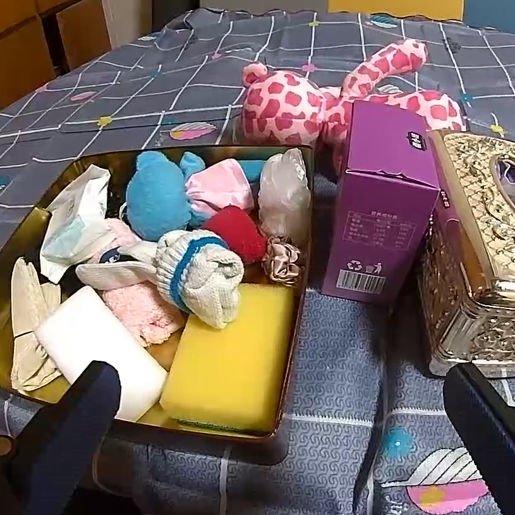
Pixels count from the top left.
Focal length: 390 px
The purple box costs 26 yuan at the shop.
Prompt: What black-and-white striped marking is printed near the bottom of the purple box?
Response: Barcode

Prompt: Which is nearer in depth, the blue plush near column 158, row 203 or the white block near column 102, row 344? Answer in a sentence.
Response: The white block is closer to the camera.

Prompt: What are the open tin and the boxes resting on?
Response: They are resting on a bed with a patterned cover.

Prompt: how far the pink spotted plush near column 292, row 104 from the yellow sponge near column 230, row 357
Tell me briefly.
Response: Around 24.3 centimeters.

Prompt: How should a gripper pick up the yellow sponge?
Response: Grip it gently by its sides, since it is soft and squashes easily.

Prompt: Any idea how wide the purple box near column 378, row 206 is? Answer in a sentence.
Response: That'd be about 5.9 centimeters.

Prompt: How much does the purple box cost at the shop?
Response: The purple box costs 26 yuan.

